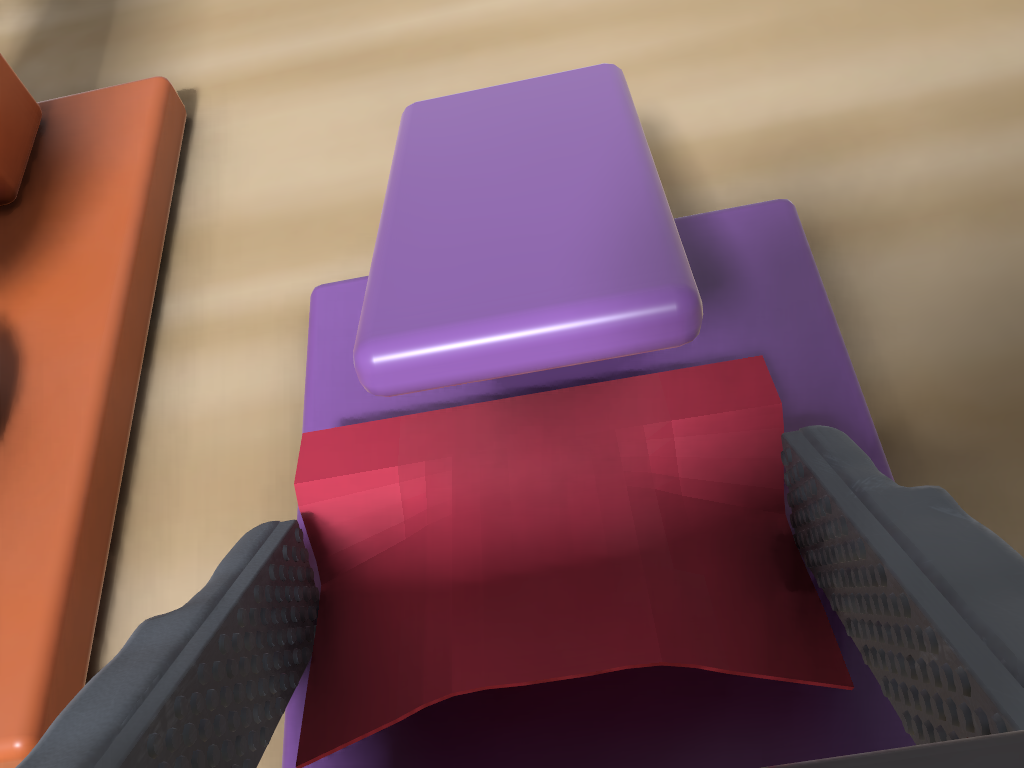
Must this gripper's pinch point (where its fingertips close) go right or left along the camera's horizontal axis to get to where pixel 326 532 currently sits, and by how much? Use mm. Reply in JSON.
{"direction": "left", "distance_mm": 44}

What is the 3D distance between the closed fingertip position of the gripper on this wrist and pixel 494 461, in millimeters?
17

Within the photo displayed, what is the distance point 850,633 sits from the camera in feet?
0.475

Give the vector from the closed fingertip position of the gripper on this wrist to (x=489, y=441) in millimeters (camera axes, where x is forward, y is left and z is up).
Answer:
(9, 11, 17)

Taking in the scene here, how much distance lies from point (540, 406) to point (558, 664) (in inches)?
2.49

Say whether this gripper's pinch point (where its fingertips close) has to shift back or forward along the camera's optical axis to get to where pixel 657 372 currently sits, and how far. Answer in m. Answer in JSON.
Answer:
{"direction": "forward", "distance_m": 0.033}

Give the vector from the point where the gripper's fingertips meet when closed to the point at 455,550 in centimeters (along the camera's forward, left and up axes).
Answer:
(-1.2, 1.7, -0.1)

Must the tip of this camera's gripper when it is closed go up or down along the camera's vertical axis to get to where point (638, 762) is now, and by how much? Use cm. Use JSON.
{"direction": "down", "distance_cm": 3.9}

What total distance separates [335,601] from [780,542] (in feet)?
0.282

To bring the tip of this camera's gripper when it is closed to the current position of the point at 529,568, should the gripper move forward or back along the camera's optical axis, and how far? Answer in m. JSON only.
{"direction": "back", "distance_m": 0.018}

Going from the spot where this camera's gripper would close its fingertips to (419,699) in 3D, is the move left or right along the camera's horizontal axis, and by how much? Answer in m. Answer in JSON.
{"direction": "left", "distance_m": 0.021}

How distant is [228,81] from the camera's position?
335 mm

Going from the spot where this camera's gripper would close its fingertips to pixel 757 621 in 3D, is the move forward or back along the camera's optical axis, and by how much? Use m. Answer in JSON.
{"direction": "back", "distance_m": 0.025}

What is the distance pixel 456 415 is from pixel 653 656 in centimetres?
7.3

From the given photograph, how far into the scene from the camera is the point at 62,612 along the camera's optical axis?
8.09 inches

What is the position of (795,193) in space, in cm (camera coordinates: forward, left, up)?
(25.6, -7.7, 5.2)

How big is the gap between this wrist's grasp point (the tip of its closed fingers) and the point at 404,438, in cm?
3.7

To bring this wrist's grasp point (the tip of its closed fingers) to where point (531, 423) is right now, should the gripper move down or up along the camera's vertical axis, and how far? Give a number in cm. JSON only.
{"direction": "up", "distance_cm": 2.1}

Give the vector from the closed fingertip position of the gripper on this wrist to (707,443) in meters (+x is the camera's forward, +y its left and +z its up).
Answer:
(0.001, -0.032, 0.017)

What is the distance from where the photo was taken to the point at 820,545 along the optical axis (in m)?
0.158
